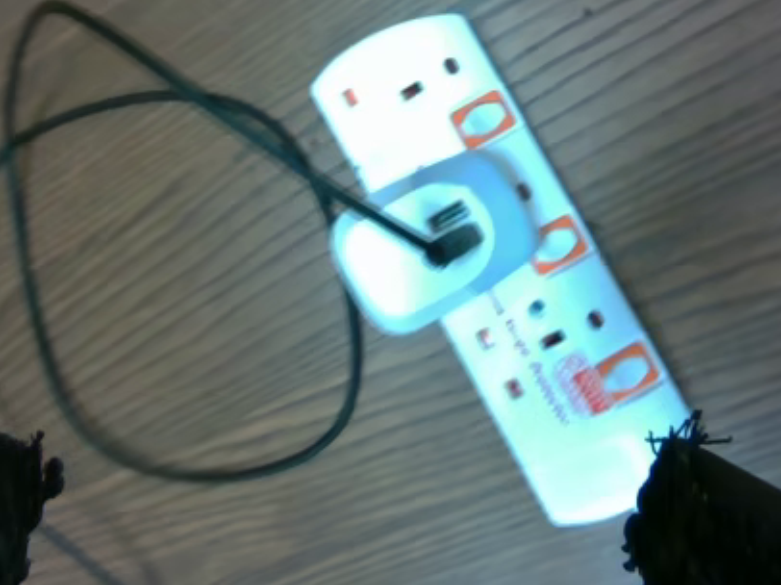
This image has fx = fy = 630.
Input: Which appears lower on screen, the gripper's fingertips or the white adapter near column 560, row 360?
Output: the gripper's fingertips
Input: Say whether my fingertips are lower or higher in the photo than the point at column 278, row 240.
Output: lower
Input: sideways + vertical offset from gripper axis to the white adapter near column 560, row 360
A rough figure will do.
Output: right 3 in and down 3 in
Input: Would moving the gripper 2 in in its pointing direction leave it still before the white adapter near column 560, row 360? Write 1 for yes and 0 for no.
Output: 1
